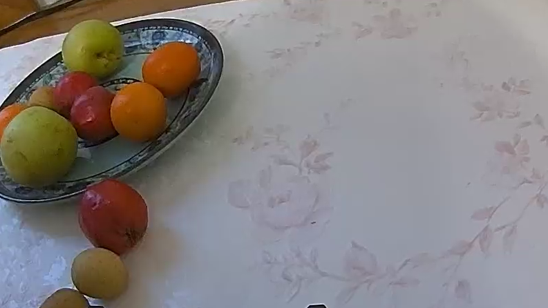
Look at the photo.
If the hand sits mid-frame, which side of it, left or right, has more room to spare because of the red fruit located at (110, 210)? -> right
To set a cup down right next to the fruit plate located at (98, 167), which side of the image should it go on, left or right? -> left
